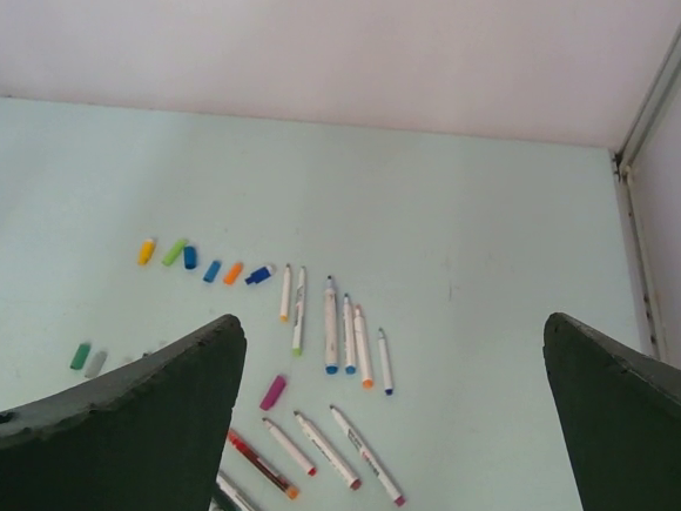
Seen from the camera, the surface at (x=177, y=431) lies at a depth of 107 mm.
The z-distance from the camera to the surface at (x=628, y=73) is 699 mm.
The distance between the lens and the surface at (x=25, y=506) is 67 mm.
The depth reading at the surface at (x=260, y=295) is 689 mm.
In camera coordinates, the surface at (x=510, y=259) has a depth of 685 mm.
